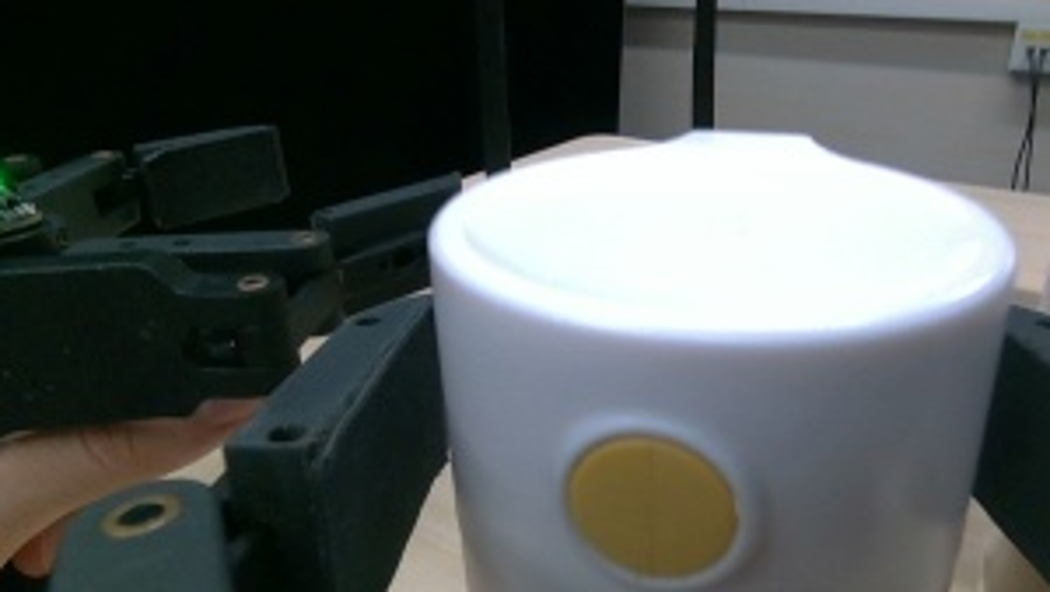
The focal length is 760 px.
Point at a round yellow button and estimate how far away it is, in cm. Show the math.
Pixel: (652, 509)
Edges: (568, 506), (733, 506)
Apparent span = 733 - 568 = 165 px
True span ≈ 1.5 cm
Distance = focal length × true span / apparent span = 760 × 1.5 / 165 = 6.9 cm
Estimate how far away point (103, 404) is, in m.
0.13
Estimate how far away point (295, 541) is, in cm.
6.6
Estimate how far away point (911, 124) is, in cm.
150.6
